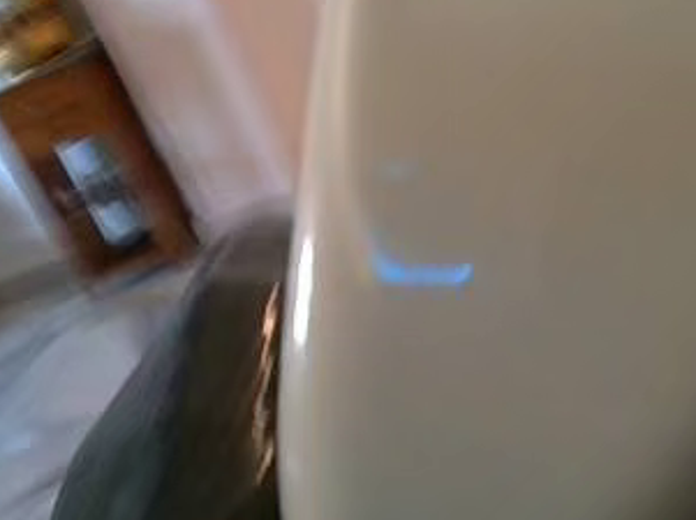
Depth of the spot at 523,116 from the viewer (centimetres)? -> 6.1cm
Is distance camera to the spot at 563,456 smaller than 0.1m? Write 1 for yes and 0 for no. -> 1
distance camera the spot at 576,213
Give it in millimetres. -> 60mm
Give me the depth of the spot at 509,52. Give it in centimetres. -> 6.1cm
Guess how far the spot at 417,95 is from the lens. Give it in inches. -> 2.5in
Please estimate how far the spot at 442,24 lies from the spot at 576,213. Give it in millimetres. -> 15mm
